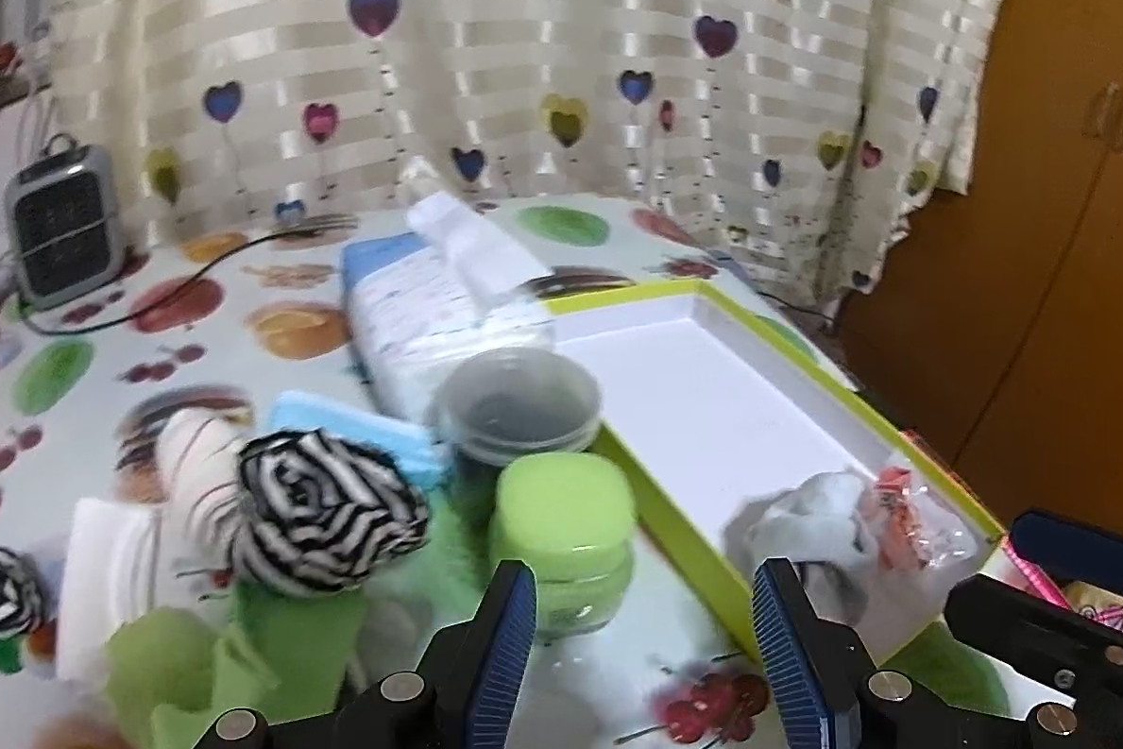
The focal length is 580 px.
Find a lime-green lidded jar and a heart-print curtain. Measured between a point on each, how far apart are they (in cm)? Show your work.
Lime-green lidded jar: pixel (563, 529), depth ~ 19.2 cm
Heart-print curtain: pixel (549, 0), depth ~ 55.0 cm
Offset across the image ~ 54.1 cm
Depth offset = 55.0 - 19.2 = 35.8 cm
Straight-line distance = sqrt(offset across the image**2 + depth offset**2) = sqrt(54.1**2 + 35.8**2) = 64.9 cm
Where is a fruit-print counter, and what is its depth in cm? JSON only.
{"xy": [605, 737], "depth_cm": 19.4}
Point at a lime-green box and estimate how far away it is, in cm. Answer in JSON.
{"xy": [690, 529], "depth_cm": 23.9}
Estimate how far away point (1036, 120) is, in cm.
69.7
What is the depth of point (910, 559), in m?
0.25
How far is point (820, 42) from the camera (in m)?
0.72
